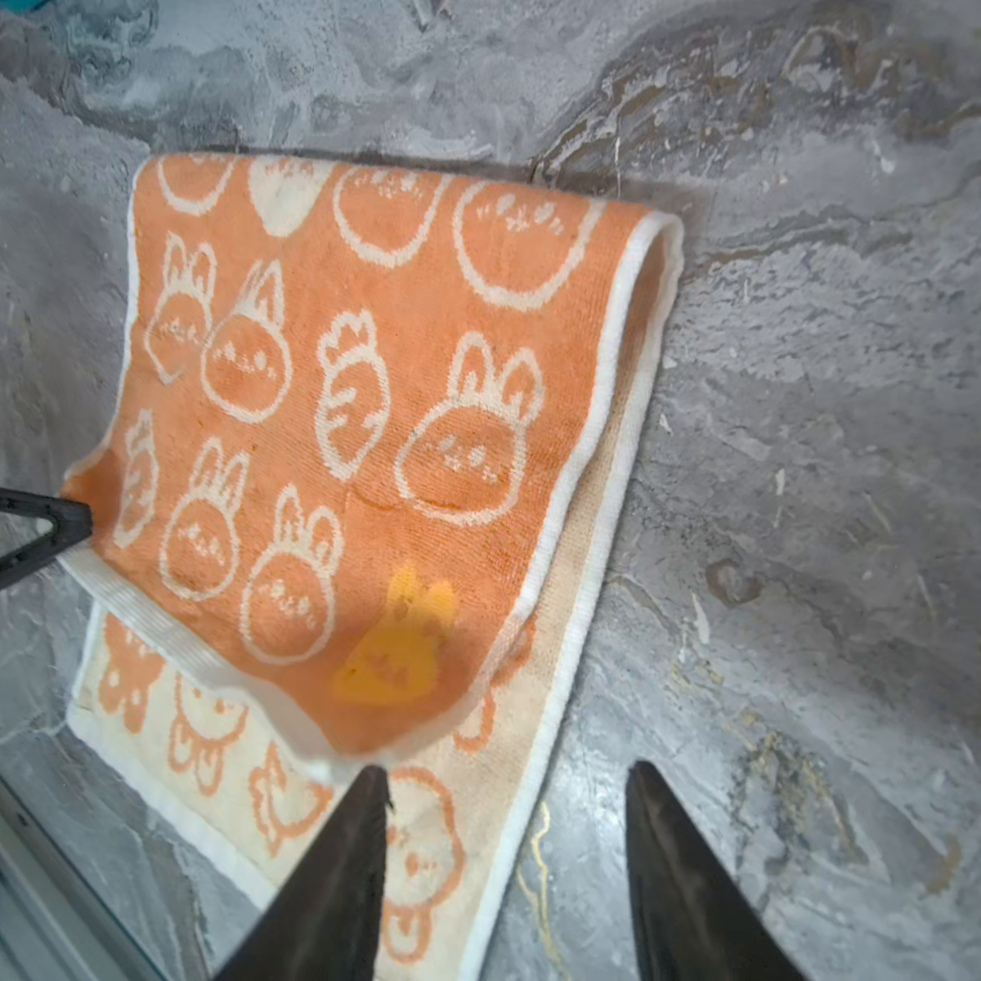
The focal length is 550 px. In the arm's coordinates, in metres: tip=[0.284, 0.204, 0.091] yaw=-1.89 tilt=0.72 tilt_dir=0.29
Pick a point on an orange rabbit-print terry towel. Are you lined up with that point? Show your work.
Orange rabbit-print terry towel: at (355, 475)
Going straight down, the gripper lands at: (500, 794)
Error right in the picture ≈ -0.096 m
Error up in the picture ≈ 0.064 m
Picture right, in the arm's axes = (cos(yaw), sin(yaw)) = (cos(-1.89), sin(-1.89)) = (-0.314, -0.949)
Picture up, in the arm's axes = (-sin(yaw), cos(yaw)) = (0.949, -0.314)
Move = error right × picture right + error up × picture up = -0.096 × (-0.314, -0.949) + 0.064 × (0.949, -0.314) = (0.091, 0.071) m
Goal = tip + move = (0.284, 0.204) + (0.091, 0.071) = (0.375, 0.275) m
Length of the move = √(0.091² + 0.071²) = 0.115 m
Lined up (within 0.02 m)? 0.115 ≥ 0.02, so no
